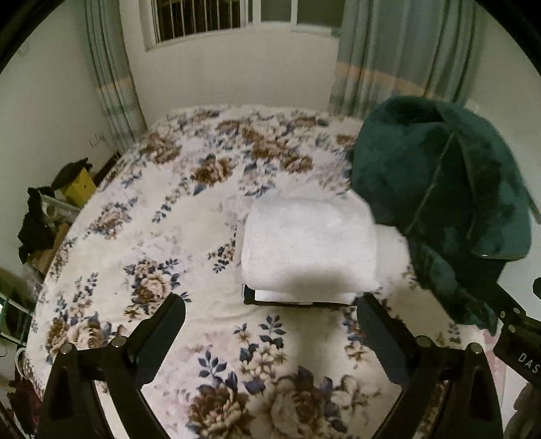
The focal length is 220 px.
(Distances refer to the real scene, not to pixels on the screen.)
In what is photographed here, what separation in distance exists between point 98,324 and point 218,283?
0.310m

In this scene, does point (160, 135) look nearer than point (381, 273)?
No

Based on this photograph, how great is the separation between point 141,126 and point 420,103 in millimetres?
1569

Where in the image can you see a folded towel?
(307,247)

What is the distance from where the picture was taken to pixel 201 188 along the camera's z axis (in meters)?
0.574

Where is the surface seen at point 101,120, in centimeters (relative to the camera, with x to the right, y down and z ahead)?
(-120.1, -72.6, 106.4)

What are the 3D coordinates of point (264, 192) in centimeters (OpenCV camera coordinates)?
(-1.6, -7.1, 56.6)

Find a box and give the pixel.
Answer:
(79, 185)

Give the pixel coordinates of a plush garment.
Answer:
(441, 191)

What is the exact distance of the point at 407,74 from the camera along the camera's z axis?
696mm

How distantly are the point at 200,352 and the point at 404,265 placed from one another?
1.610 feet

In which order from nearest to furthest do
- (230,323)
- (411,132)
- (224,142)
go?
(230,323), (411,132), (224,142)

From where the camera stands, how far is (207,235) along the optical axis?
0.479 metres

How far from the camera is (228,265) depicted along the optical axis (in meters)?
0.434

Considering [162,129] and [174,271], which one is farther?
[162,129]

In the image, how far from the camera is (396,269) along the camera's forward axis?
1.447 ft

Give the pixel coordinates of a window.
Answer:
(233, 14)

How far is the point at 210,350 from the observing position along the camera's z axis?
1.058 feet

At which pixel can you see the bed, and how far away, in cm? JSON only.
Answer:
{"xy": [184, 241], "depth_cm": 46.6}

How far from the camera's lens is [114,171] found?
2.092 feet

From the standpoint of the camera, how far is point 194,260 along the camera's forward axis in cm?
43.7

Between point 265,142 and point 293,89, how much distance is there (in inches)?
20.97
